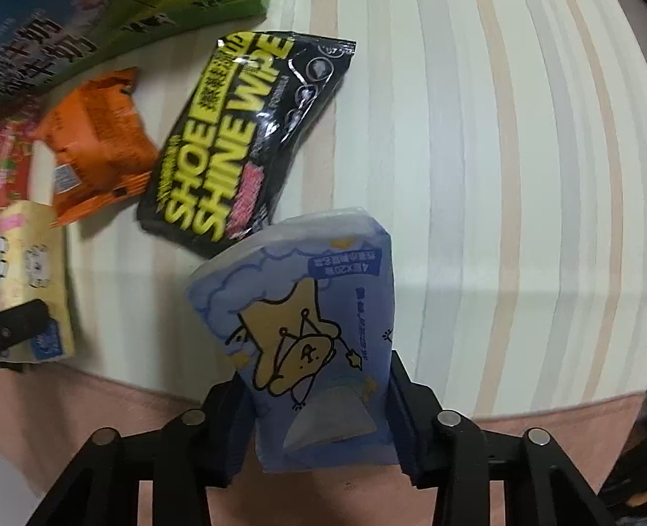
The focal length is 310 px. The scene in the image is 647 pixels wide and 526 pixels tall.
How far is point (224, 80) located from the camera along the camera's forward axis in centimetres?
12.1

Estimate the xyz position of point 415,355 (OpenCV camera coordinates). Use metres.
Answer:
(0.045, 0.045, 0.145)

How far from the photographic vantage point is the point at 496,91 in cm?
13.0

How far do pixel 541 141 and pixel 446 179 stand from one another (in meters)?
0.065

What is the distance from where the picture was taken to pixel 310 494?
0.505 ft

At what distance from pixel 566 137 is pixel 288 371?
185 millimetres

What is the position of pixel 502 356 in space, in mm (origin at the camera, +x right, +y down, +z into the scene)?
(94, 48, 141)

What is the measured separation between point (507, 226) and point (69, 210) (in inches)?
9.08

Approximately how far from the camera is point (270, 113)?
0.406ft

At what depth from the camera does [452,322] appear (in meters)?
0.142

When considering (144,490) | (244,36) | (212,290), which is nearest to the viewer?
(212,290)

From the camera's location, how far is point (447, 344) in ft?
0.468

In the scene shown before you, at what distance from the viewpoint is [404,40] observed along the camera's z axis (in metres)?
0.131

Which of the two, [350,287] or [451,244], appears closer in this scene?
[350,287]

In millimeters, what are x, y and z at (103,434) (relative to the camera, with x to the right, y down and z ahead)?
(-62, 47, 62)

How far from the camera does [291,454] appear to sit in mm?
99

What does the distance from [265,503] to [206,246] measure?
0.542 feet

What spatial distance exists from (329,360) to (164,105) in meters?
0.158

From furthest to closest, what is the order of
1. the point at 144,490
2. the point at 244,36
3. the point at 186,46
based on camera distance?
the point at 144,490
the point at 186,46
the point at 244,36

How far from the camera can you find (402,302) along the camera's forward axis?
143 millimetres

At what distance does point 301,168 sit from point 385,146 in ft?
0.133

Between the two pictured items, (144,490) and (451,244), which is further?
(144,490)

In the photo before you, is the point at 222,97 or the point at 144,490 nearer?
the point at 222,97
